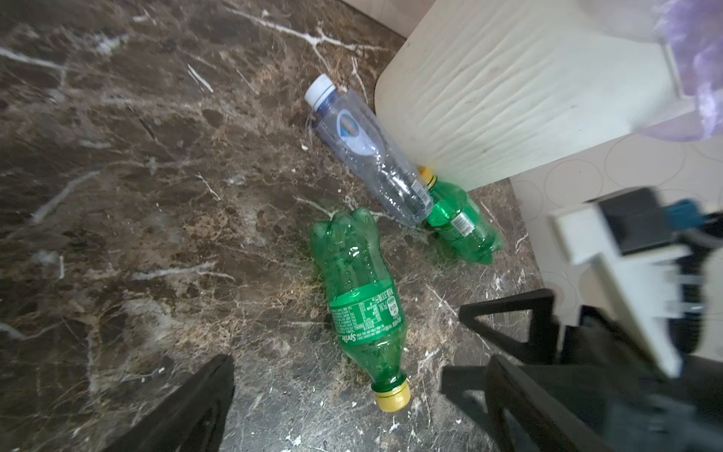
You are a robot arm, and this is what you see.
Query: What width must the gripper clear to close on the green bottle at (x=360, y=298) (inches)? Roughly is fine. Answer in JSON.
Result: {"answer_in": 2}
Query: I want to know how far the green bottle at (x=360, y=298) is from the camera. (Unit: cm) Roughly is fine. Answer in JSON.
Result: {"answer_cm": 20}
